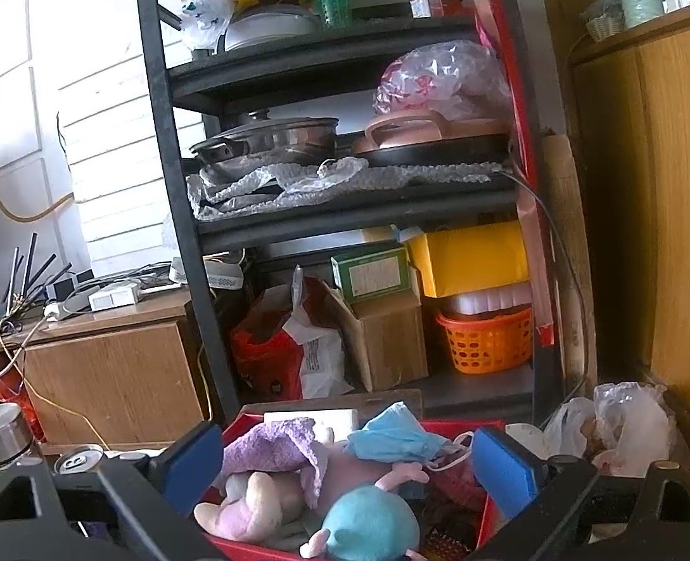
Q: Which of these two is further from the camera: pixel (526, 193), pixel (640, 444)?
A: Pixel (526, 193).
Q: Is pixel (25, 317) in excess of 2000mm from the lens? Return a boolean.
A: False
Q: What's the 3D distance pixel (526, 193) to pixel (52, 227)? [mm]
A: 1182mm.
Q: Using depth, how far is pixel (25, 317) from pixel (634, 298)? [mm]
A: 1295mm.
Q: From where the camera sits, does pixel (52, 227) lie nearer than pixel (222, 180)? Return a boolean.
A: False
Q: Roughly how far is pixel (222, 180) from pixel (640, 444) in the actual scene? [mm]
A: 743mm.
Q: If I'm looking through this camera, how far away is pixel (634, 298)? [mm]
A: 820mm.
